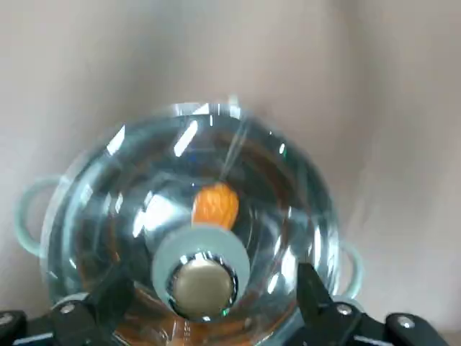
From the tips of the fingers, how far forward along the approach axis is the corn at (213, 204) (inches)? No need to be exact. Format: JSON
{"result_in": 5}
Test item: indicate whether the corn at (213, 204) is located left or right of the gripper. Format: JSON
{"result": "left"}
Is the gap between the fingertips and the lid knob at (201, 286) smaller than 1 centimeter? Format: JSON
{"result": false}
